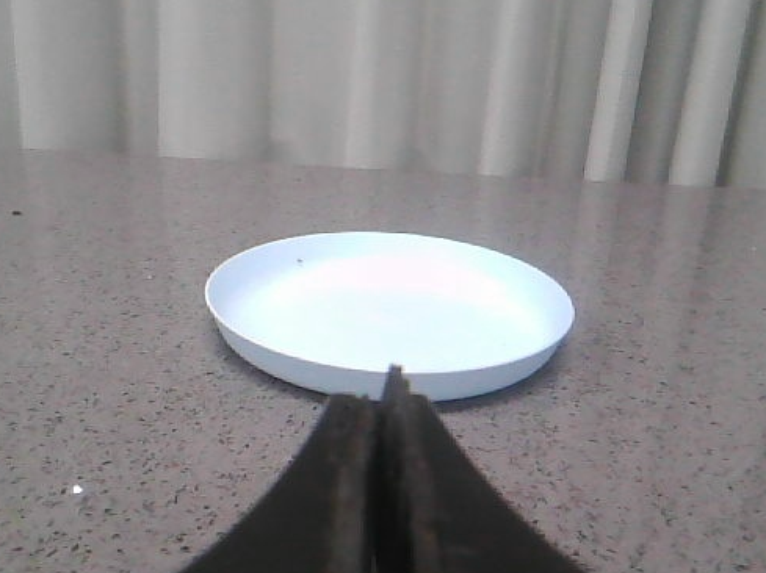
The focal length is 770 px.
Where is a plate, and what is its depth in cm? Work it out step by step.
Pixel: (323, 309)
Opposite edges: (211, 311), (571, 320)
Size in the image = √((571 - 211)² + (320 - 311)²) = 360 px
True size ≈ 17.3 cm
Depth = focal length · true size / size in the image = 770 · 17.3 / 360 = 37.0 cm
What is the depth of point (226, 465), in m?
0.274
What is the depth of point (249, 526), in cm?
7.9
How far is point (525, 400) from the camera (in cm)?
33.1
